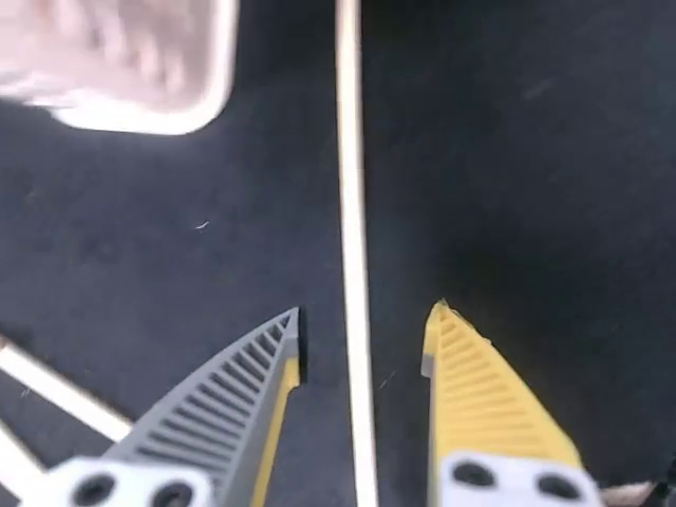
Q: in the picture how much farther away the single chopstick near column 350, row 211 is than the spot at column 442, row 477
A: 3.6 inches
Q: Given 3 inches, is the spot at column 642, row 78 nearer the camera than that? (yes/no)
A: no
Q: How far does the spot at column 508, row 167 lie from the point of view of this shot?
A: 6.1 inches
